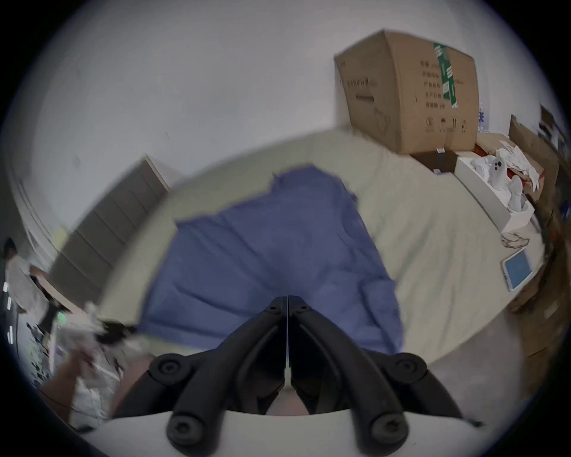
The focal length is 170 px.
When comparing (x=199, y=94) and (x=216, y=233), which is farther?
(x=199, y=94)

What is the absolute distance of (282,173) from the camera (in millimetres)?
630

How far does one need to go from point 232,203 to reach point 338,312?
1.659ft

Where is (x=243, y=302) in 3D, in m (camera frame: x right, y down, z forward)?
(-0.083, 0.145, 0.306)

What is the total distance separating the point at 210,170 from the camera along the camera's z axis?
1.079 meters

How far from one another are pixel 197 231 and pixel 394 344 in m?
0.600

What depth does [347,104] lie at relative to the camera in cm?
85.2

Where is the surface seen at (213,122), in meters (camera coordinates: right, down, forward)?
(-0.479, -0.705, 0.915)

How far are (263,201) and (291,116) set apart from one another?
2.495ft

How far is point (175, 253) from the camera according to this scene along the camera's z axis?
0.491 metres

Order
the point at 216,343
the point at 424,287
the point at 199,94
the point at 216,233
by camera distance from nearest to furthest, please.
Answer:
the point at 424,287 < the point at 216,343 < the point at 216,233 < the point at 199,94

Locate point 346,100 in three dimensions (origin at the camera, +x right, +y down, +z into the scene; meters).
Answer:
(0.390, -0.827, 0.835)

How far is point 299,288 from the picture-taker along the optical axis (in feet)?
0.973

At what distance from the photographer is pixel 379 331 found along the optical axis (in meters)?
0.204

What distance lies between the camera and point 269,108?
2.902 feet

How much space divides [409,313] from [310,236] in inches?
10.14

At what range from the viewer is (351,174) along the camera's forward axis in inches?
19.98

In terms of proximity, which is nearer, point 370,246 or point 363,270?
point 363,270

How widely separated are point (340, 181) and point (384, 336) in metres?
0.426

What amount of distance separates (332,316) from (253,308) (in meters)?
0.145

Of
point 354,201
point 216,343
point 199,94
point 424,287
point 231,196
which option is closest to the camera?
point 424,287

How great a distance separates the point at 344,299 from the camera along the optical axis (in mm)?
260

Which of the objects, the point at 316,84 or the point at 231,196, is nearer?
the point at 231,196
